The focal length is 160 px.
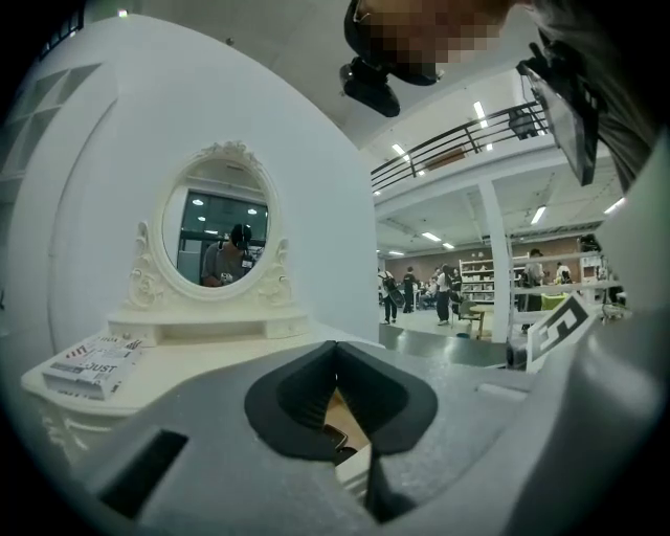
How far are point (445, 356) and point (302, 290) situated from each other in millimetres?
2114

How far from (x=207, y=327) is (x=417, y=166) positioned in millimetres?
3914

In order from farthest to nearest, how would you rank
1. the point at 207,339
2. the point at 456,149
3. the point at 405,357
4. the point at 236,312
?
the point at 456,149 > the point at 236,312 > the point at 207,339 > the point at 405,357

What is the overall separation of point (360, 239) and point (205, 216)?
2.979ft

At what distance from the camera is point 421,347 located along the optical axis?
2.070 meters

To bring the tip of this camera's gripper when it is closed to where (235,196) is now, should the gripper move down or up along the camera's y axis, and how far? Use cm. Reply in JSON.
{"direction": "up", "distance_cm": 36.5}

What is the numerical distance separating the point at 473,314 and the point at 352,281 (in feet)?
9.758

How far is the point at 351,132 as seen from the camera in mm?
3933

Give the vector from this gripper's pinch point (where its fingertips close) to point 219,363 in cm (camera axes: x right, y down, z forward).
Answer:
(-31.8, 20.9, 21.3)

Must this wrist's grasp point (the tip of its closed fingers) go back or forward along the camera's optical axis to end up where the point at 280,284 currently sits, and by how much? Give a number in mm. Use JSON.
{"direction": "forward", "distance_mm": 573}

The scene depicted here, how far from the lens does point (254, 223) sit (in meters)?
0.669

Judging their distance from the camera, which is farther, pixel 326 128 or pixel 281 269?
pixel 326 128

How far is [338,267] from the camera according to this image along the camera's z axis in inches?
36.71

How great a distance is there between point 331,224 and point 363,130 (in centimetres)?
457.7

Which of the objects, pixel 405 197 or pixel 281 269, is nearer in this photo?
pixel 281 269

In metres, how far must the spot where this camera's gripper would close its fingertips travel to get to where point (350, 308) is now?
0.887

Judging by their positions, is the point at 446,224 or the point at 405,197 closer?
the point at 405,197

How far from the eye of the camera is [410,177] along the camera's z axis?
2.776m

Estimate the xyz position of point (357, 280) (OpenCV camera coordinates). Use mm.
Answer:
(141, 98, 1035)

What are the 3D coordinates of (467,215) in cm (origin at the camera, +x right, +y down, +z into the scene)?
(315.8, -120.8, 307.3)

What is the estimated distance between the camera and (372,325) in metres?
1.101

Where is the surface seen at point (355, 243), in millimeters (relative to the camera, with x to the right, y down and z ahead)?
(129, -147, 1050)

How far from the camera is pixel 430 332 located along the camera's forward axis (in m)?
2.642

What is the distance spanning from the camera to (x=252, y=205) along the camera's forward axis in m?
0.668

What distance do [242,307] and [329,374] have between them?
623 millimetres

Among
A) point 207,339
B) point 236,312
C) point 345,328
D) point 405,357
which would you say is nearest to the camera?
point 405,357

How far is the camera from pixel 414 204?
2.839 m
